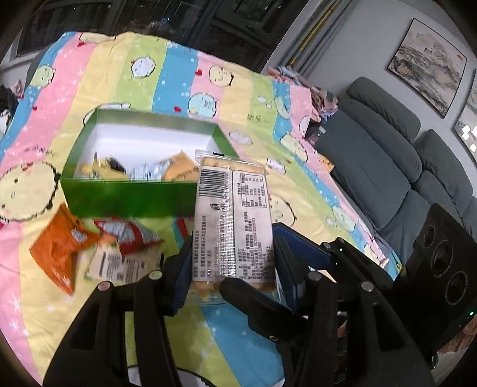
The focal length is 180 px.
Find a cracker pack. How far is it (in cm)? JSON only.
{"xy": [232, 220], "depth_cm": 11.4}
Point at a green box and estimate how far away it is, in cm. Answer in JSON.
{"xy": [128, 199], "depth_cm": 19.0}
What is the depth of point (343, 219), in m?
0.522
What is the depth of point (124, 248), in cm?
15.3
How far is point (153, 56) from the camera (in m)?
0.383
